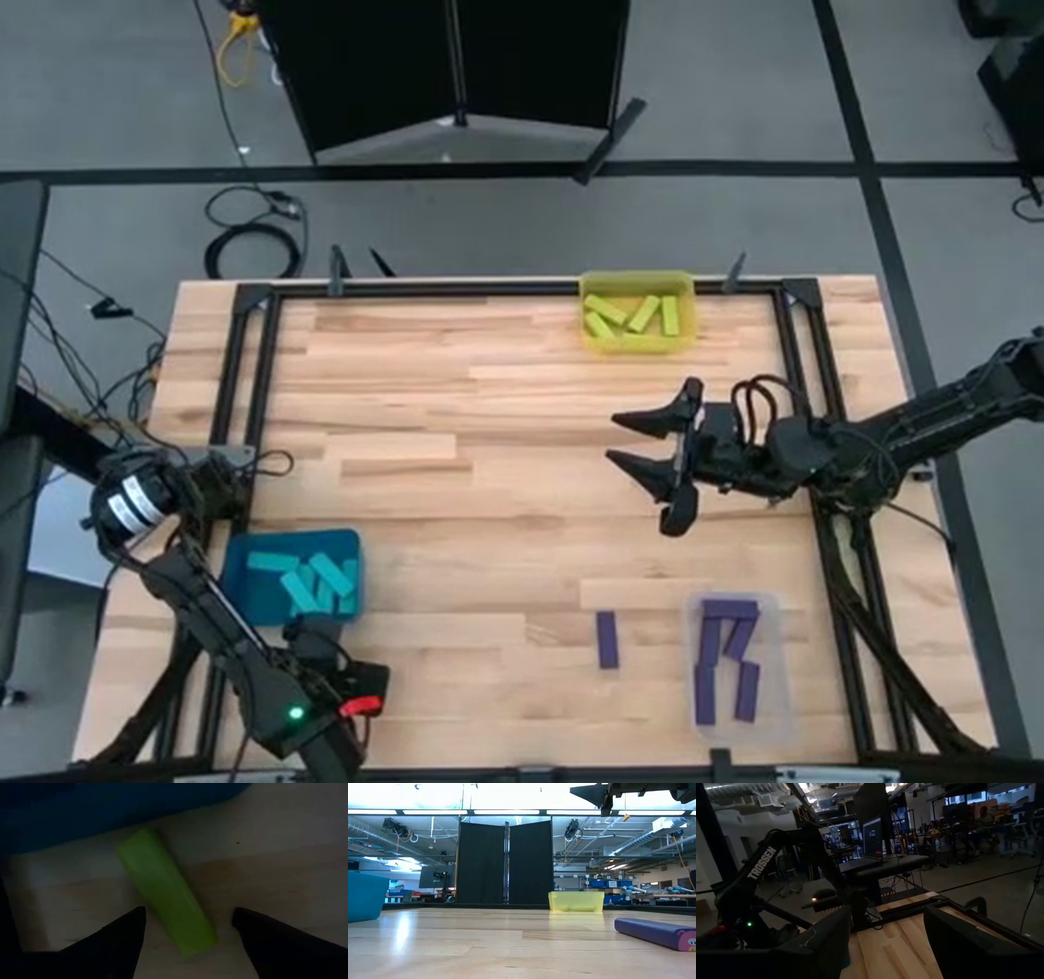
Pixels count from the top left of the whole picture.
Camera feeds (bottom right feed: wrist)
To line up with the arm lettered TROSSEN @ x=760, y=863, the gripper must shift left.
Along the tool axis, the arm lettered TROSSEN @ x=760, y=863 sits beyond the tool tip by thirty-one centimetres.
